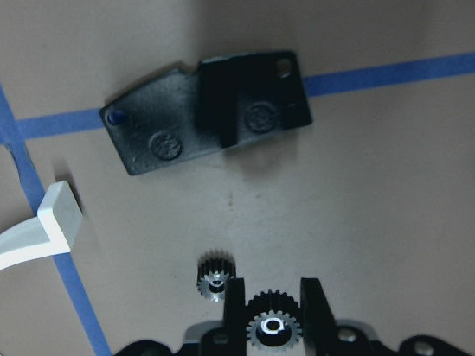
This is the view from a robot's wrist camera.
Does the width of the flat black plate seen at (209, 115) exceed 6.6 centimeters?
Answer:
Nope.
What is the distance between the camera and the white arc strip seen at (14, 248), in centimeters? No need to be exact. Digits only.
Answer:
18
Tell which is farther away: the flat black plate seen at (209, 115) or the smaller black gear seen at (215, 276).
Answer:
smaller black gear
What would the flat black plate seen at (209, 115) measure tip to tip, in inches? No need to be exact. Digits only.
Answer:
3
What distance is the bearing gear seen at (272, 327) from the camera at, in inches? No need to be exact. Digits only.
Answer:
6
